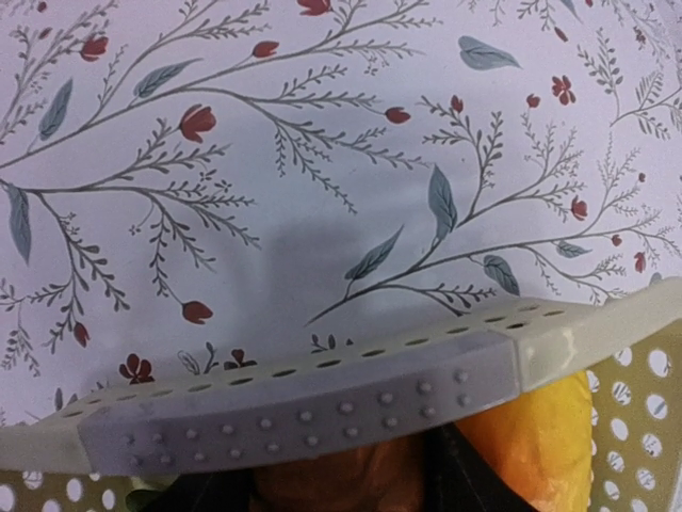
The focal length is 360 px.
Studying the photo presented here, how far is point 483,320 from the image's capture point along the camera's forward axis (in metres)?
0.13

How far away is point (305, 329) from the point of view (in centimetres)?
13.5

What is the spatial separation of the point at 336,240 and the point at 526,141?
0.10m

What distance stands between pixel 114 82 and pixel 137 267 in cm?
8.3

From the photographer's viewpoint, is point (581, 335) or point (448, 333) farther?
point (448, 333)

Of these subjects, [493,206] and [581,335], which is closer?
[581,335]

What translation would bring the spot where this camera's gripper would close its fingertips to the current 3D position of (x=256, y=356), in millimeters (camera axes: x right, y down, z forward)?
(-31, -11, 39)

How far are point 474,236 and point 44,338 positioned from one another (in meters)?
0.20

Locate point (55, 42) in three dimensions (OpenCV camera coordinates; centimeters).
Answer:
(-14.2, -10.5, 12.4)

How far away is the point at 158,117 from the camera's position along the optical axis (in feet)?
0.42

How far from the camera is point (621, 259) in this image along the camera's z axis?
0.486ft

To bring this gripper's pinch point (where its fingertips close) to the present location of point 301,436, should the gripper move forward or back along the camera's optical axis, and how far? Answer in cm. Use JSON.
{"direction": "back", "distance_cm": 4.2}

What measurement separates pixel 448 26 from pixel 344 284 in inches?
4.94

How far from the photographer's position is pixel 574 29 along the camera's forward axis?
14.7cm

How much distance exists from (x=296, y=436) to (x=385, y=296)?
3.53 inches

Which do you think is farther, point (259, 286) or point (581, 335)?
point (259, 286)

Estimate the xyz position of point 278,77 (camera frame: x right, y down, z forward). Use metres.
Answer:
(-0.024, -0.070, 0.134)

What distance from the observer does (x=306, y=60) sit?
0.442 ft

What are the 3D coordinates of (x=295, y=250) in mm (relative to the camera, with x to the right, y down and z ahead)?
(-16, 0, 134)

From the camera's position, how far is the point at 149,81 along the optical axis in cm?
12.9

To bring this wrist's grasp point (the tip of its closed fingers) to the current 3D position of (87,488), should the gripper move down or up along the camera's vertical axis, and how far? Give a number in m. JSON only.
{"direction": "down", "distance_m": 0.037}

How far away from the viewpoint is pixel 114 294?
0.13 meters

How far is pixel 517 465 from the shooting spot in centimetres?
7.8

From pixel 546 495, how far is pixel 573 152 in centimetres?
14.8

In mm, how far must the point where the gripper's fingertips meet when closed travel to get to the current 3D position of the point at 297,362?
43
